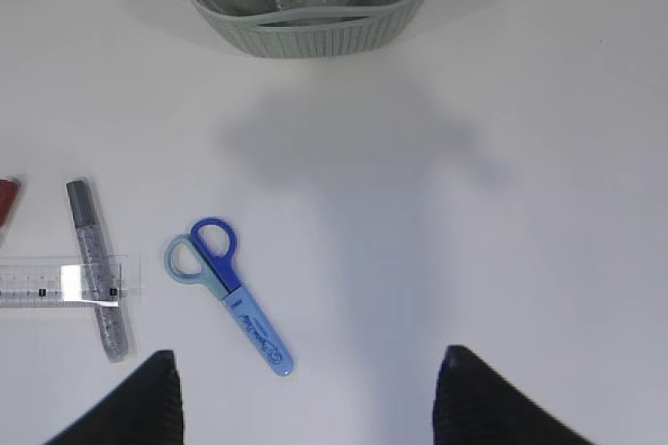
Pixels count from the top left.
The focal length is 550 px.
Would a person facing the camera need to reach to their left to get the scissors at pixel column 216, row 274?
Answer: No.
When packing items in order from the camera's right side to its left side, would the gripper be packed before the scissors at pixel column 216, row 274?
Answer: Yes.
